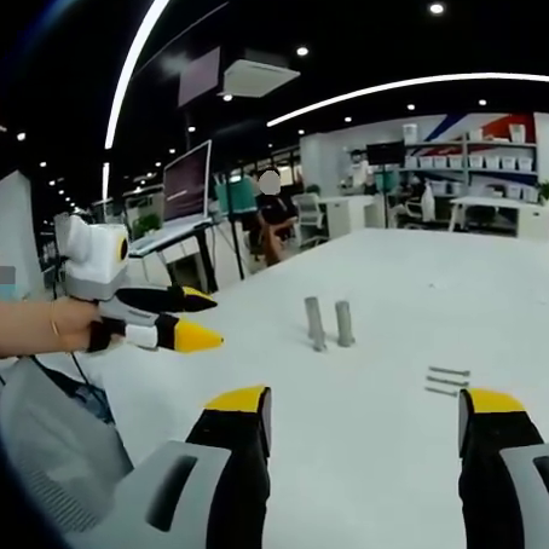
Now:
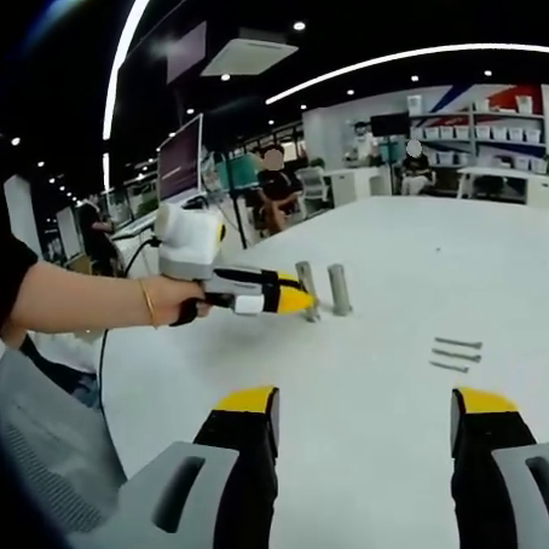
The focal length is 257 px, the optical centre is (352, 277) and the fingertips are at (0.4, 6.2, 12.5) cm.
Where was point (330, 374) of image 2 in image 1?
[336, 397]
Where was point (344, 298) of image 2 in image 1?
[348, 331]
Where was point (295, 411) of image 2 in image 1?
[297, 434]
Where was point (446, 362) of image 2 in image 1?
[439, 387]
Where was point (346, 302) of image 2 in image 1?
[349, 335]
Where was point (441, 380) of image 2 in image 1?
[435, 404]
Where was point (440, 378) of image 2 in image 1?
[434, 402]
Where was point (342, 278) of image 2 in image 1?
[347, 314]
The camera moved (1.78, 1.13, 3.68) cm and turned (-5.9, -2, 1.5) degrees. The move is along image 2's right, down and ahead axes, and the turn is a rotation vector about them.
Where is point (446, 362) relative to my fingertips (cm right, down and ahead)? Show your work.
In image 1: (439, 387)
Lens distortion: too large to triangulate
Depth by eye ≈ 23.3 cm
Right of the camera ≈ 9.4 cm
Down from the camera ≈ 8.4 cm
Offset = (right, down, depth) - fingertips = (9.4, 8.4, 23.3) - (0.4, 6.2, 12.5) = (9.0, 2.2, 10.8) cm
Between the fingers? no
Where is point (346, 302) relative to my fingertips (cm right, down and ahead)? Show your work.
In image 1: (349, 335)
Lens distortion: small
Without the rotation = (349, 335) rotated by (5.9, 2, -1.5) degrees = (359, 308)
Disparity in x = 359 - 346 = 13 px
Pixels from centre = 359 - 352 = 7 px
Depth = (focal length × move right - pixels from centre × move ahead) / disparity = (257 × 1.78 - 7 × 3.68) / 13 = (457.46 - 25.76) / 13 = 431.7 / 13 = 33.2 cm
Right of the camera = (x - centre x) × depth / focal length = (346 - 352) × 33.2 / 257 = -0.8 cm
Down from the camera = (y - centre y) × depth / focal length = (302 - 277) × 33.2 / 257 = 3.2 cm
Offset = (right, down, depth) - fingertips = (-0.8, 3.2, 33.2) - (0.4, 6.2, 12.5) = (-1.2, -3.0, 20.7) cm
Between the fingers? no
